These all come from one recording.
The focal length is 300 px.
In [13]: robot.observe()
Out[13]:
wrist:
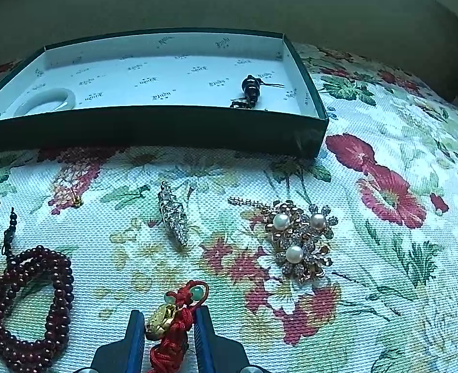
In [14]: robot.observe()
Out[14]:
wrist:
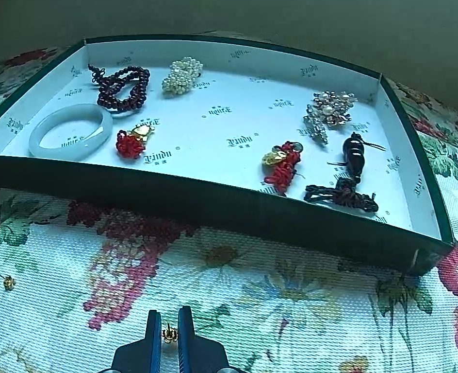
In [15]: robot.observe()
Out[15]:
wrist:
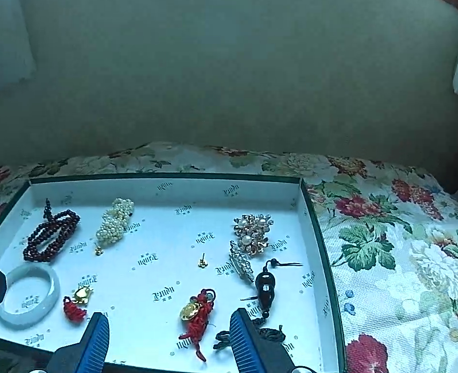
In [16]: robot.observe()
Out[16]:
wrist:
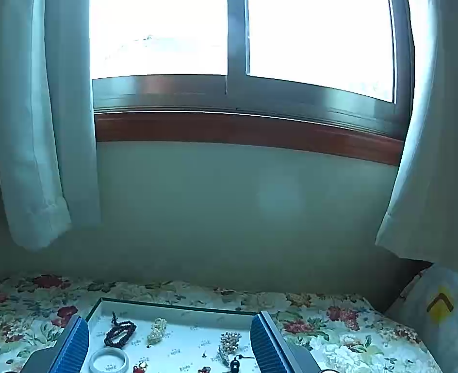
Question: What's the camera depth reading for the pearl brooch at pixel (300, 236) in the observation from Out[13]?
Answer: about 0.154 metres

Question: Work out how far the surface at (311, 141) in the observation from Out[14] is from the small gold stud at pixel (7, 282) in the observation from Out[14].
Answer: about 0.226 metres

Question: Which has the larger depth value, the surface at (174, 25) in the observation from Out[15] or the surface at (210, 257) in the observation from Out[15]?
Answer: the surface at (174, 25) in the observation from Out[15]

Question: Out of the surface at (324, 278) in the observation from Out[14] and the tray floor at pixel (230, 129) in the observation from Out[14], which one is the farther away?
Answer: the tray floor at pixel (230, 129) in the observation from Out[14]

